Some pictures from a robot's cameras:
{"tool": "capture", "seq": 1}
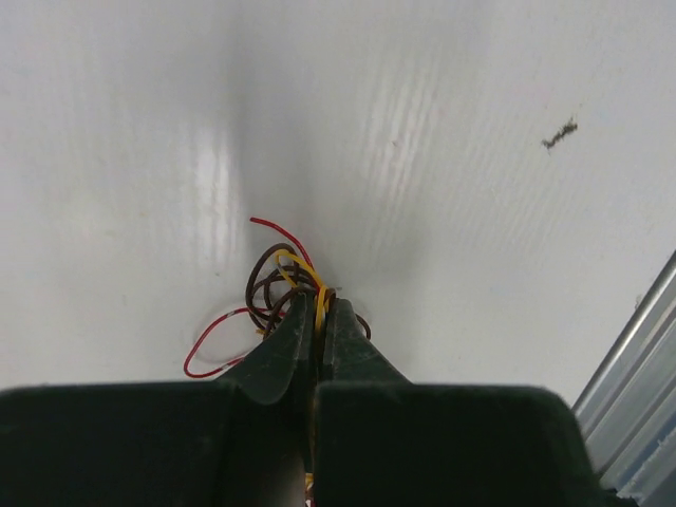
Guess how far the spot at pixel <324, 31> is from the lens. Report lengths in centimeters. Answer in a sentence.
From the lens, the spot at pixel <324, 31> is about 11.6 cm away.
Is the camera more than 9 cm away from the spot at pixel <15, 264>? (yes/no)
yes
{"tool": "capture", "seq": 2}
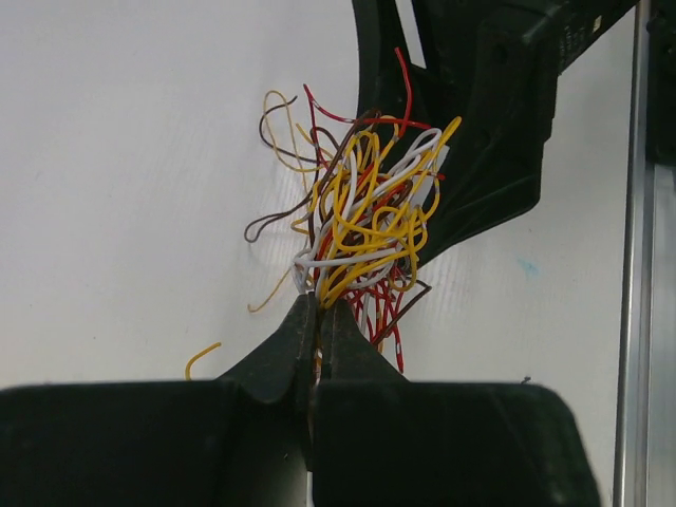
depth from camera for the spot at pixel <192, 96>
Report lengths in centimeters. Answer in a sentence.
Relative to the camera, the spot at pixel <192, 96> sits at a depth of 32.7 cm.
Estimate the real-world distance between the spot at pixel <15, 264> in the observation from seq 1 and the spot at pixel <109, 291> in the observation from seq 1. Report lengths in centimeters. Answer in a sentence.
The 3D distance between the spot at pixel <15, 264> in the observation from seq 1 and the spot at pixel <109, 291> in the observation from seq 1 comes to 3.1 cm.
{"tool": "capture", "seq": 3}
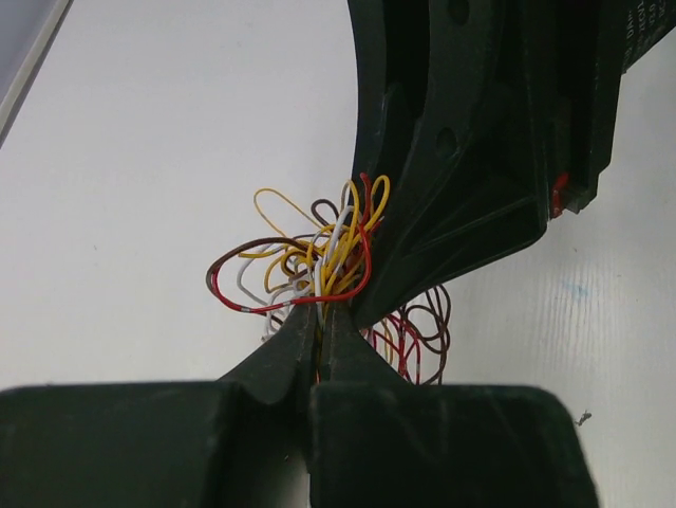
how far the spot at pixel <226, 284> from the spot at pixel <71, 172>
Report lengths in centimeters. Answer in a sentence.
The spot at pixel <226, 284> and the spot at pixel <71, 172> are 24.6 cm apart.
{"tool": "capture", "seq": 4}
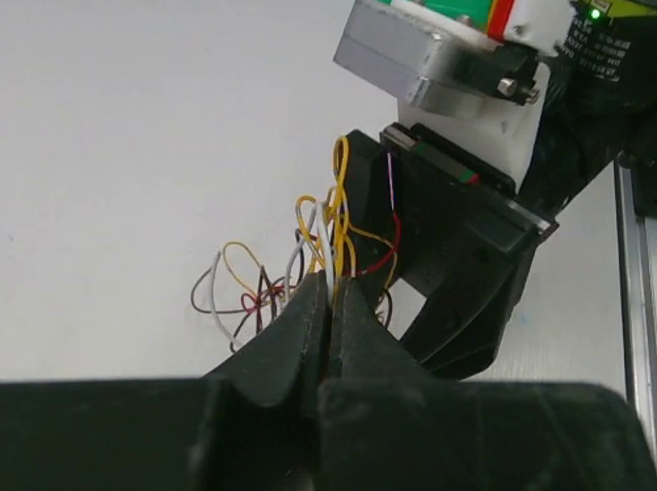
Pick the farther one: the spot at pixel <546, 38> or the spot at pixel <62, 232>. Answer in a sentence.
As for the spot at pixel <546, 38> and the spot at pixel <62, 232>, the farther away is the spot at pixel <62, 232>.
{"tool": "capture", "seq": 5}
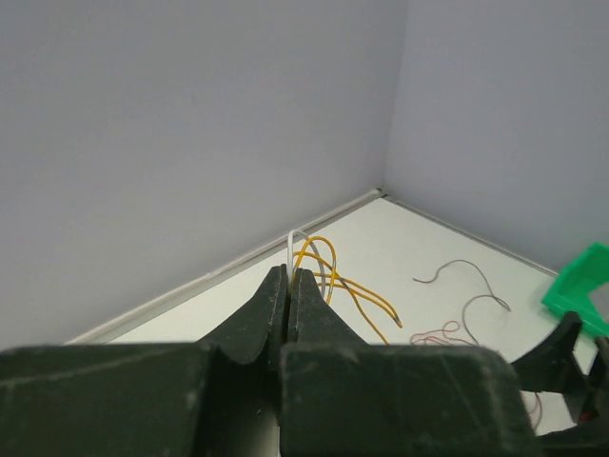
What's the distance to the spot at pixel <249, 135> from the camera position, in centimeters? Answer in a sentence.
The estimated depth of the spot at pixel <249, 135> from the camera is 66.8 cm.
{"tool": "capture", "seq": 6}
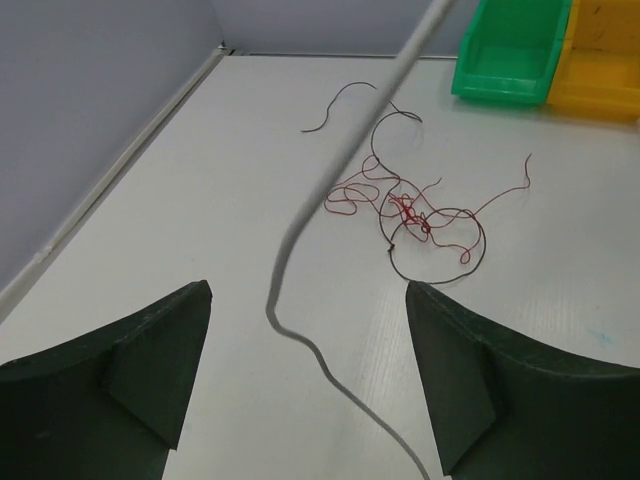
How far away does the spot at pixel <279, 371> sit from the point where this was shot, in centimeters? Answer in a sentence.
From the viewpoint of this photo, the spot at pixel <279, 371> is 37.2 cm away.
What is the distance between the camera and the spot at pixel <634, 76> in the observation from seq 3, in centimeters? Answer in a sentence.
From where the picture was taken, the spot at pixel <634, 76> in the observation from seq 3 is about 33.4 cm away.
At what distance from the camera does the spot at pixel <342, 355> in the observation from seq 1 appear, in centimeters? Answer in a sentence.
The camera is separated from the spot at pixel <342, 355> in the observation from seq 1 by 9.0 cm.
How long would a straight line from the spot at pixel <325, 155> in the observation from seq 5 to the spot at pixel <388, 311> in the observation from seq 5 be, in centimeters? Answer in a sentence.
The 3D distance between the spot at pixel <325, 155> in the observation from seq 5 and the spot at pixel <388, 311> in the observation from seq 5 comes to 37.7 cm.
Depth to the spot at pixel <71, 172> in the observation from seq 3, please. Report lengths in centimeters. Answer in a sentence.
The spot at pixel <71, 172> in the observation from seq 3 is at a depth of 45.0 cm.
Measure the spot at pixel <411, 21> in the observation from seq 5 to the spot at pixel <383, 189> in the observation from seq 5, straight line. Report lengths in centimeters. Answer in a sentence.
The vector from the spot at pixel <411, 21> in the observation from seq 5 to the spot at pixel <383, 189> in the observation from seq 5 has a length of 42.4 cm.
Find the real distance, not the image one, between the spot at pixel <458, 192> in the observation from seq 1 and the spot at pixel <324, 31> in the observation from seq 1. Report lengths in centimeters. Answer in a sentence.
distance from the spot at pixel <458, 192> in the observation from seq 1 to the spot at pixel <324, 31> in the observation from seq 1 is roughly 6.8 cm
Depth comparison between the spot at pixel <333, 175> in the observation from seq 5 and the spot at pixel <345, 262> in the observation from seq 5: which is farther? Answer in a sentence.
Of the spot at pixel <333, 175> in the observation from seq 5 and the spot at pixel <345, 262> in the observation from seq 5, the more remote from the camera is the spot at pixel <333, 175> in the observation from seq 5.
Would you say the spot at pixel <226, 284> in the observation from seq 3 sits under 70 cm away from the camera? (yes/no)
yes
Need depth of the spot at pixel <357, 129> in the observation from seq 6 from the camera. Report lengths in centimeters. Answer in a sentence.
Along the camera's viewing axis, the spot at pixel <357, 129> in the observation from seq 6 is 56.1 cm out.
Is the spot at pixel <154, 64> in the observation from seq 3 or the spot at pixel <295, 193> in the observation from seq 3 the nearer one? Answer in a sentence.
Of the spot at pixel <154, 64> in the observation from seq 3 and the spot at pixel <295, 193> in the observation from seq 3, the camera is closer to the spot at pixel <295, 193> in the observation from seq 3.
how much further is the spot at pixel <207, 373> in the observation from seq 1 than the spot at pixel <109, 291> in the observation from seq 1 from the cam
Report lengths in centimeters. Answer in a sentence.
Taking the spot at pixel <109, 291> in the observation from seq 1 as the reference, the spot at pixel <207, 373> in the observation from seq 1 is farther away by 2.5 cm.
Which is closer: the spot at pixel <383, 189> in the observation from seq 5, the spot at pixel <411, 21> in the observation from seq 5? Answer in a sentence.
Of the spot at pixel <411, 21> in the observation from seq 5 and the spot at pixel <383, 189> in the observation from seq 5, the one nearer the lens is the spot at pixel <411, 21> in the observation from seq 5.
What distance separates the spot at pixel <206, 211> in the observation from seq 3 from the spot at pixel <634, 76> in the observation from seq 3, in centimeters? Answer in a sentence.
The Euclidean distance from the spot at pixel <206, 211> in the observation from seq 3 to the spot at pixel <634, 76> in the observation from seq 3 measures 38.5 cm.
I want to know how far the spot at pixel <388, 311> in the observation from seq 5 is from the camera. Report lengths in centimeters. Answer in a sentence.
From the look of it, the spot at pixel <388, 311> in the observation from seq 5 is 65.2 cm from the camera.
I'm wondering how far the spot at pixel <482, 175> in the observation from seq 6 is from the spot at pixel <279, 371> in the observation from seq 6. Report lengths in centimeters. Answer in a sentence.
The distance from the spot at pixel <279, 371> in the observation from seq 6 to the spot at pixel <482, 175> in the observation from seq 6 is 33.2 cm.
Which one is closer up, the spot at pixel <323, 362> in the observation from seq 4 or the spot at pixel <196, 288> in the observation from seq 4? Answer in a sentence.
Comparing the spot at pixel <323, 362> in the observation from seq 4 with the spot at pixel <196, 288> in the observation from seq 4, the nearer to the camera is the spot at pixel <323, 362> in the observation from seq 4.
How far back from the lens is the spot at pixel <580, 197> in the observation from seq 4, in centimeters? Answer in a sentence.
The depth at the spot at pixel <580, 197> in the observation from seq 4 is 43.9 cm.
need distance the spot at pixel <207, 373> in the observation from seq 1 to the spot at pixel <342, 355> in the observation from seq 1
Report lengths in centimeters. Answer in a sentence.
Going straight from the spot at pixel <207, 373> in the observation from seq 1 to the spot at pixel <342, 355> in the observation from seq 1 covers 10.7 cm.
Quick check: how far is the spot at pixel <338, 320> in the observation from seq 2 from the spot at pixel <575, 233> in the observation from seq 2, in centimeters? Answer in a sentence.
distance from the spot at pixel <338, 320> in the observation from seq 2 to the spot at pixel <575, 233> in the observation from seq 2 is roughly 28.5 cm
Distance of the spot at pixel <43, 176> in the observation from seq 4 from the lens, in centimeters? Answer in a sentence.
The distance between the camera and the spot at pixel <43, 176> in the observation from seq 4 comes out to 48.0 cm.
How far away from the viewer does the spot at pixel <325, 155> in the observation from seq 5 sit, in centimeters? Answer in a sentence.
The estimated depth of the spot at pixel <325, 155> in the observation from seq 5 from the camera is 83.8 cm.
